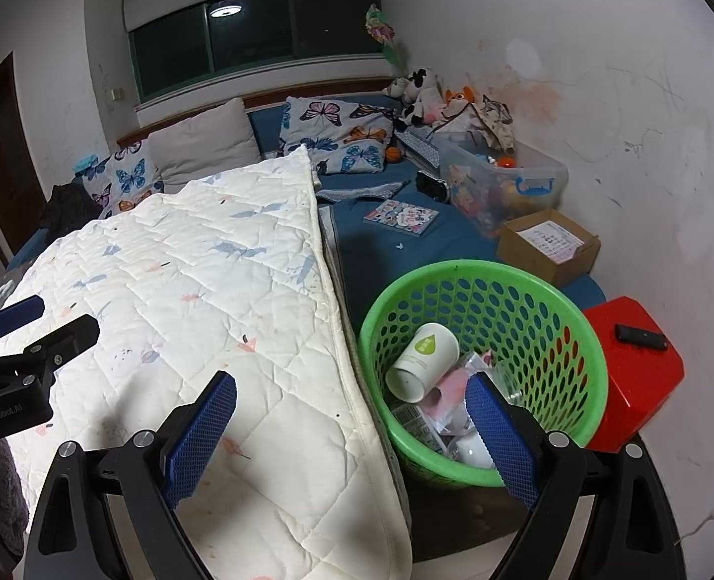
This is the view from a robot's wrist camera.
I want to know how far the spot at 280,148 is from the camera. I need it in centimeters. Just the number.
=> 147.1
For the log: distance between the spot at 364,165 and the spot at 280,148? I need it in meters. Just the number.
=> 0.477
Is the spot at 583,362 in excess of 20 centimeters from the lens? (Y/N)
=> Y
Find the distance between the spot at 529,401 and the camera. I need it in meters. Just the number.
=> 0.367
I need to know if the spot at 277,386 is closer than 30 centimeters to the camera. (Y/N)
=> Y
